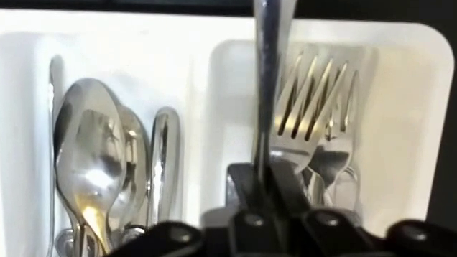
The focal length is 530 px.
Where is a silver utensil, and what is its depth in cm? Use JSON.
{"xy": [88, 125], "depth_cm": 26.5}
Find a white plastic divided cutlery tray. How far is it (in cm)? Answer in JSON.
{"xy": [174, 60], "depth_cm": 25.7}
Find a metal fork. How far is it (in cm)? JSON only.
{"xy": [311, 80], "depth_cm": 25.3}
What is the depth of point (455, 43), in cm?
24.7
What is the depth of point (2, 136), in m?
0.238
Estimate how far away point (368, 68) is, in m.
0.248
